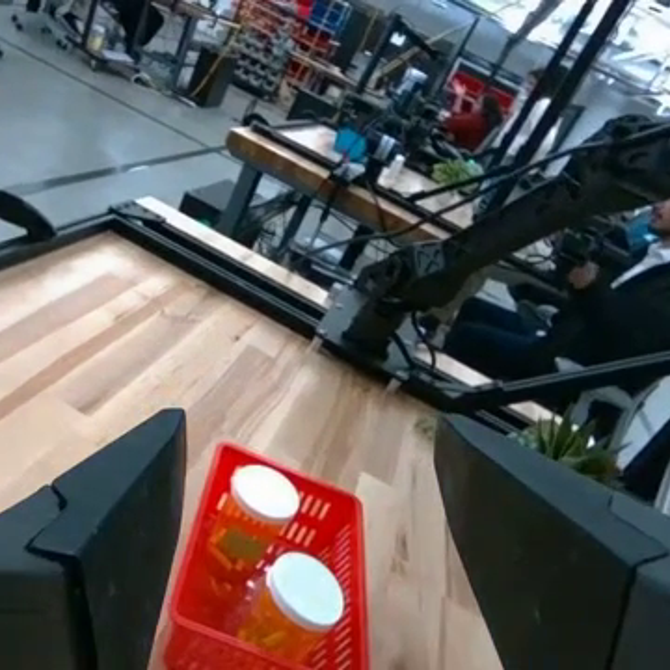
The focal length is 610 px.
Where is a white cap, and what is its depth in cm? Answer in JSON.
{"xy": [300, 579], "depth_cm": 33.4}
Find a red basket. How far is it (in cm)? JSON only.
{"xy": [324, 531], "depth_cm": 43.8}
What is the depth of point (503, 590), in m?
0.083
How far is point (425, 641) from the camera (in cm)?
43.0
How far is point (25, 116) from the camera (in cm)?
387.2
